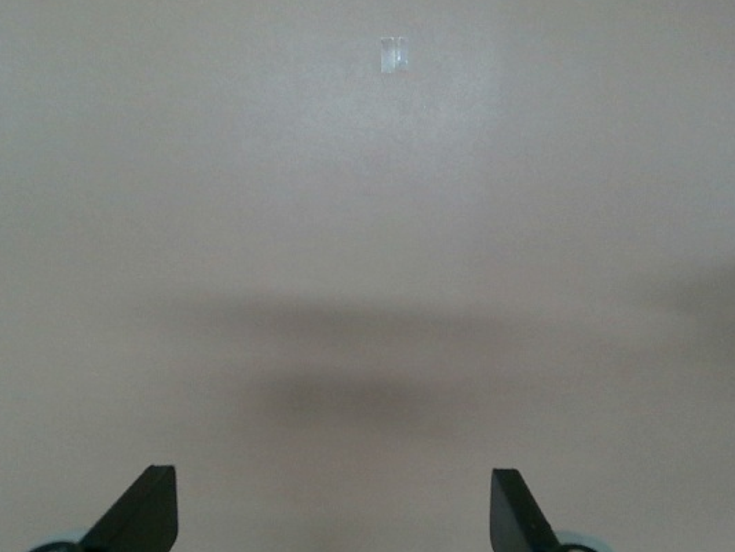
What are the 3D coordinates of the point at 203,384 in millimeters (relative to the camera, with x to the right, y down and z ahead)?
(-159, 105, 515)

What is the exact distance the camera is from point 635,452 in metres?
0.52

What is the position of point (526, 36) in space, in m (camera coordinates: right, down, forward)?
(0.138, -0.208, 0.460)

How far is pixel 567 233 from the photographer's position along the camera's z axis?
0.49m

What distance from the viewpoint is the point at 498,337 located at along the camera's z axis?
1.658 feet

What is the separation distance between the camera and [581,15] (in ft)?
1.50

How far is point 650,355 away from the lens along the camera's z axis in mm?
508

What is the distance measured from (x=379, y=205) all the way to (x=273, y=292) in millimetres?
127

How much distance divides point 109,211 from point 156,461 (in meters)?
0.25

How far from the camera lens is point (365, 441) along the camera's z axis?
52.4 cm

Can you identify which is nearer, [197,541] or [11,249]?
[11,249]

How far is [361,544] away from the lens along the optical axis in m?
0.54

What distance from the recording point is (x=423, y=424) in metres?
0.52

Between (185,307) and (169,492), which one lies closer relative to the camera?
(169,492)

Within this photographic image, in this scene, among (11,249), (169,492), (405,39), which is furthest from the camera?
(11,249)

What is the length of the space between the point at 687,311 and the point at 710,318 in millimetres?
24

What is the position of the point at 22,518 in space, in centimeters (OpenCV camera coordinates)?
(-35.2, 24.7, 54.0)

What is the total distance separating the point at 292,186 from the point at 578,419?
13.94 inches

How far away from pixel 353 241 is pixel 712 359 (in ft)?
1.19

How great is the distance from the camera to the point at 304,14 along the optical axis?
18.06 inches

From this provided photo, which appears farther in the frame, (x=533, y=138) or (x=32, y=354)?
(x=32, y=354)

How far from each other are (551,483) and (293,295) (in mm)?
318

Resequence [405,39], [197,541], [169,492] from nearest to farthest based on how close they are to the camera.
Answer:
[169,492] → [405,39] → [197,541]
